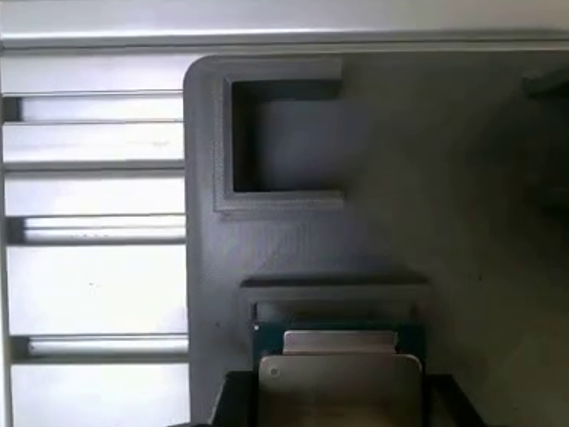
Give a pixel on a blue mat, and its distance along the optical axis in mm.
No blue mat in this image.
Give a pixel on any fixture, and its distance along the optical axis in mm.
<491, 289>, 186 millimetres
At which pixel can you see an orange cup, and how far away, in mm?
Not in the image.
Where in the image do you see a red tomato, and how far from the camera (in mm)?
Not in the image.
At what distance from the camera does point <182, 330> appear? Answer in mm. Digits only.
194
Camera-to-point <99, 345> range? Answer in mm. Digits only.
198
